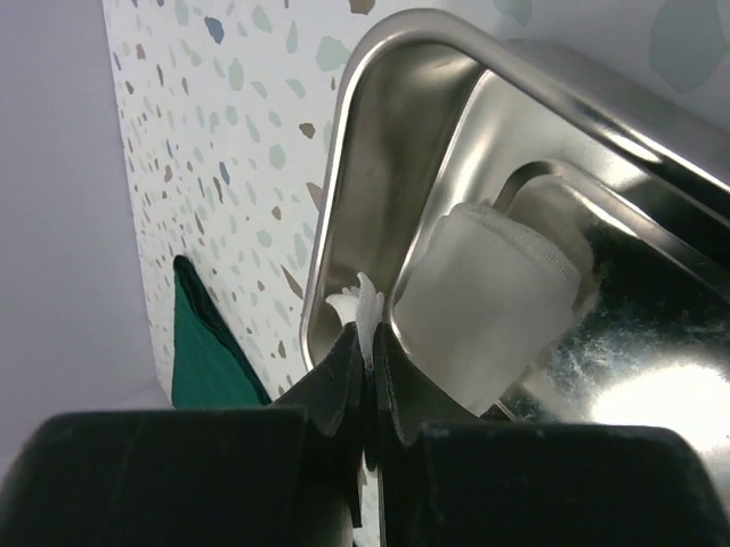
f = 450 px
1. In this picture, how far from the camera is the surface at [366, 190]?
14.3 centimeters
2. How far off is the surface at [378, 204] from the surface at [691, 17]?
9.3 centimeters
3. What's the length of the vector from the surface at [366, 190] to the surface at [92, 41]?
38.1 centimeters
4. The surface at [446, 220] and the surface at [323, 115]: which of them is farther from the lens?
the surface at [323, 115]
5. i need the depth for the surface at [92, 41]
38.1 centimeters
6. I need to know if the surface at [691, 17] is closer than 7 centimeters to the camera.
no
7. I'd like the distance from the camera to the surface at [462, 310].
14.1 centimeters
